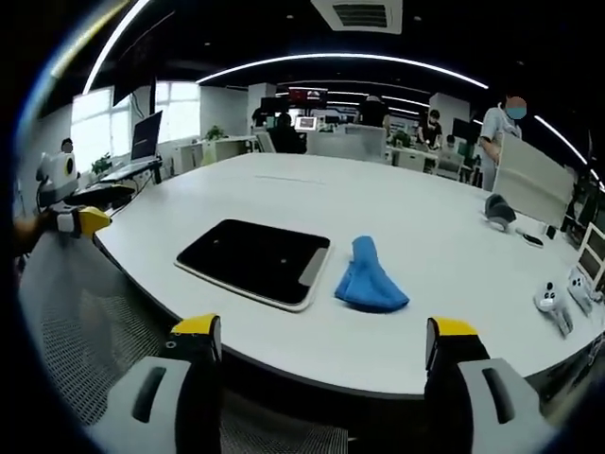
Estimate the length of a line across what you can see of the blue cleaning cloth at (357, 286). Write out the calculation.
Real size ≈ 6.3 cm
Endpoints: (338, 298), (383, 270)
Apparent size = √((383 - 338)² + (298 - 270)²) = 53 px
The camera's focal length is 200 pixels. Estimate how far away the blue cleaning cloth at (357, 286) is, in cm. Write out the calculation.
Depth = focal length × real size / apparent size = 200 × 6.3 / 53 = 23.8 cm
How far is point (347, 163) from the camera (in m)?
1.060
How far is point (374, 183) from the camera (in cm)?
69.7
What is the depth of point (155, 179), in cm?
83.8
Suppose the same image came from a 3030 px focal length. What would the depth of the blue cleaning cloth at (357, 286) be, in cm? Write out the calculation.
Depth = focal length × real size / apparent size = 3030 × 6.3 / 53 = 360.2 cm
